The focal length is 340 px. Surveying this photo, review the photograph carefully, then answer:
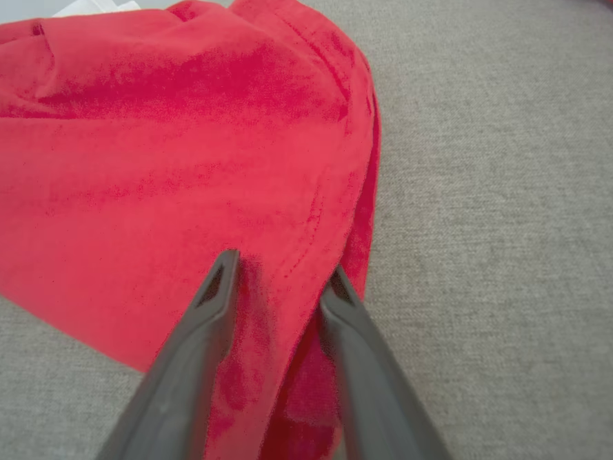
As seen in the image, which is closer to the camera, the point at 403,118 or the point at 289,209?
the point at 289,209

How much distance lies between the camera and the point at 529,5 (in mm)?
201

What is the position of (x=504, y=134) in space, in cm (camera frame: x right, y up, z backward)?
(7.9, 3.8, -13.8)

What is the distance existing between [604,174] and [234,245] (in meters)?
0.134

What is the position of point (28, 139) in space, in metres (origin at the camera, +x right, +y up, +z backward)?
(-0.142, 0.046, -0.161)

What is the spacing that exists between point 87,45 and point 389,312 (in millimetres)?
186

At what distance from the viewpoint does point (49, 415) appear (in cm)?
10.0

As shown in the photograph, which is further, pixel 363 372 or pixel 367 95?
pixel 367 95

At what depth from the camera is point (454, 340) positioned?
9.8cm

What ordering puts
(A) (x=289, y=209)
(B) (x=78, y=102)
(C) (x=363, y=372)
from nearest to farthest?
(C) (x=363, y=372)
(A) (x=289, y=209)
(B) (x=78, y=102)

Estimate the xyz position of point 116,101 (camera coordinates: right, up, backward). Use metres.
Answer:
(-0.099, 0.067, -0.168)

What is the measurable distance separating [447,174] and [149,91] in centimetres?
14.5

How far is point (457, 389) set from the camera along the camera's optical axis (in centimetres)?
9.2

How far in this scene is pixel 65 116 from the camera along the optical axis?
171 millimetres

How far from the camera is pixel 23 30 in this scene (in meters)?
0.183

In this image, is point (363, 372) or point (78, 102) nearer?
point (363, 372)

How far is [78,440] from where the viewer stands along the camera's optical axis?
0.096m

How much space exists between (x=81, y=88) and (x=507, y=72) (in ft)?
0.690

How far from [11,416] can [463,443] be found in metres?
0.135

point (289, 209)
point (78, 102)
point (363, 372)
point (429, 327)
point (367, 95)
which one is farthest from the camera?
point (78, 102)

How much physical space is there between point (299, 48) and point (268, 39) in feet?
0.106

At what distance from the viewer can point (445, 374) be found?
0.307 feet

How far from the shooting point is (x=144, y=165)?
0.150 metres
